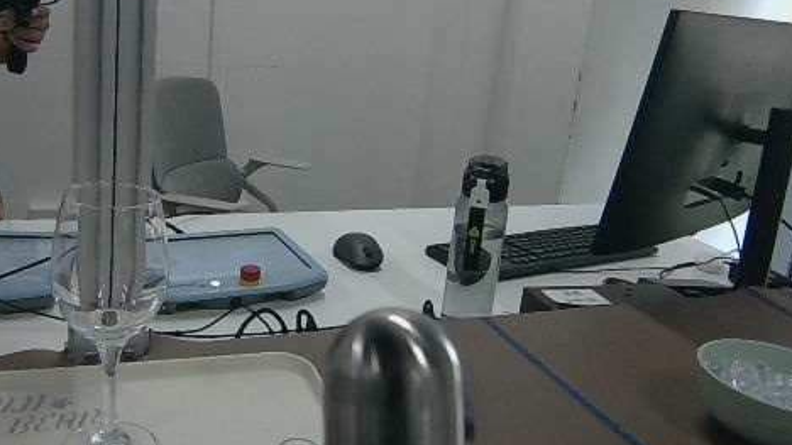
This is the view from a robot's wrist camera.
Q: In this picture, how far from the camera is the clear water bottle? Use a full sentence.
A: The picture puts the clear water bottle at a depth of 102.8 cm.
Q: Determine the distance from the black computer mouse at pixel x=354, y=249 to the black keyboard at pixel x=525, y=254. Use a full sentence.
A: The 3D distance between the black computer mouse at pixel x=354, y=249 and the black keyboard at pixel x=525, y=254 comes to 30.3 cm.
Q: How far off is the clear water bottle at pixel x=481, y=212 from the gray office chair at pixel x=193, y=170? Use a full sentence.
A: As the crow flies, the gray office chair at pixel x=193, y=170 to the clear water bottle at pixel x=481, y=212 is 140.3 cm.
